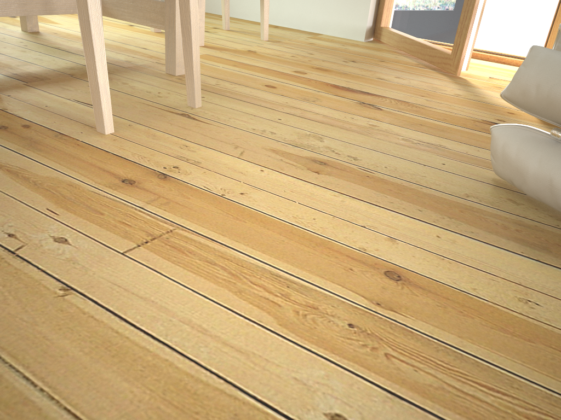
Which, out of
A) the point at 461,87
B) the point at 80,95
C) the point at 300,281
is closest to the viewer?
the point at 300,281

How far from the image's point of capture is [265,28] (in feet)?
8.24

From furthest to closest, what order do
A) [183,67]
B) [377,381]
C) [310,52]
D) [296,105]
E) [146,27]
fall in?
[146,27] > [310,52] > [183,67] > [296,105] > [377,381]

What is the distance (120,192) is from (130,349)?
15.8 inches

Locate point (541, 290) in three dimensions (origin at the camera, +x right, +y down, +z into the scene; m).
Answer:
(0.40, 0.15, 0.74)

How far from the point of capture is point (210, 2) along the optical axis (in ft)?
10.9

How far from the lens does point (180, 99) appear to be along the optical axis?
1.45m

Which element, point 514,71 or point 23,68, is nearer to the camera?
point 23,68

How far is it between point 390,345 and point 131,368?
1.01 feet

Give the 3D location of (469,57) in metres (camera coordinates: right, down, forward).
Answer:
(0.82, -0.60, 2.10)

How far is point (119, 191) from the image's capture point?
35.3 inches

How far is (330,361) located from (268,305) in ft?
0.39

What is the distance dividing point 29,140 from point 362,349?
2.83 feet

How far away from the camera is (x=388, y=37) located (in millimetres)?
2720

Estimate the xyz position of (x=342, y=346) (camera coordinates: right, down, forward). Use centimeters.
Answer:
(8, 19, 59)

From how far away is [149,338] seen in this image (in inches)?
22.6

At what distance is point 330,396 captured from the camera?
0.52m

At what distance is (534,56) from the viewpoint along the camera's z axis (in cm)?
97

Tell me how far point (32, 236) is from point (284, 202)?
1.40ft

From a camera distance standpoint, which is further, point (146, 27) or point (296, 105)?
point (146, 27)

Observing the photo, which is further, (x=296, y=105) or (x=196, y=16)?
(x=296, y=105)

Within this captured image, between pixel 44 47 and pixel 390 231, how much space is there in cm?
167

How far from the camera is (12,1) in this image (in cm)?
163
